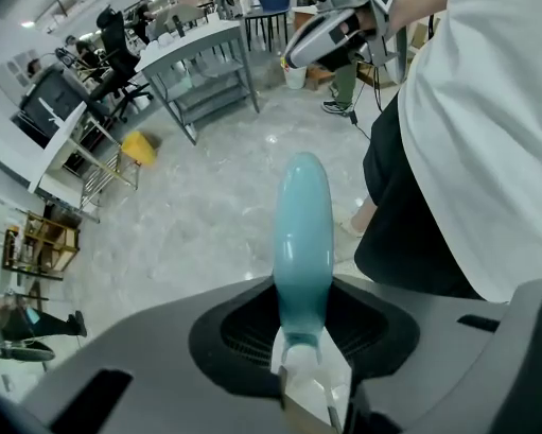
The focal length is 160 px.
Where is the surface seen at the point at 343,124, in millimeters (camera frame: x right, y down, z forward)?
(590, -785, 1140)

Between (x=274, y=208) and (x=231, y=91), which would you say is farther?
(x=231, y=91)

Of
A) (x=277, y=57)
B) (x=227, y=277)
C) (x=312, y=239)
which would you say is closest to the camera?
(x=312, y=239)

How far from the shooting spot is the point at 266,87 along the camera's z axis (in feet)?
4.810

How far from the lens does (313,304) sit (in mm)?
91

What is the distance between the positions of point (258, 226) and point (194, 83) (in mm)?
1190

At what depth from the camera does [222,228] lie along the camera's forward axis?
104.0 centimetres

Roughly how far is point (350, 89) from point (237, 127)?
1010 mm

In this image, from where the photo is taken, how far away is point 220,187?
44.91 inches

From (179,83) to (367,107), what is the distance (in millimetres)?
1737

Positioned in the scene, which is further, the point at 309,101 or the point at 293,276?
the point at 309,101

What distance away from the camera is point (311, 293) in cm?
8.9

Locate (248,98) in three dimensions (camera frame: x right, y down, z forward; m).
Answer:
(-0.279, -1.228, 1.452)

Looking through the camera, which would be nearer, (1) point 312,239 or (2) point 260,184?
(1) point 312,239

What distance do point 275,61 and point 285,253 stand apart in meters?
1.977

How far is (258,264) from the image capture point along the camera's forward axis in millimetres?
932

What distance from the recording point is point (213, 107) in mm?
1239

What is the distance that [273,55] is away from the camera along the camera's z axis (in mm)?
1276

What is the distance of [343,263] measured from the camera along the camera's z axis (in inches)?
32.60

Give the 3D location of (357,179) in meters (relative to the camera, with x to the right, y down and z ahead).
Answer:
(0.584, -0.249, 0.968)

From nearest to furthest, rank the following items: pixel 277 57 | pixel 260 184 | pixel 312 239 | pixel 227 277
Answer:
1. pixel 312 239
2. pixel 227 277
3. pixel 260 184
4. pixel 277 57

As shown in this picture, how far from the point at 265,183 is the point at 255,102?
0.813m

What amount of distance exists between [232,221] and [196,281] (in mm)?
441
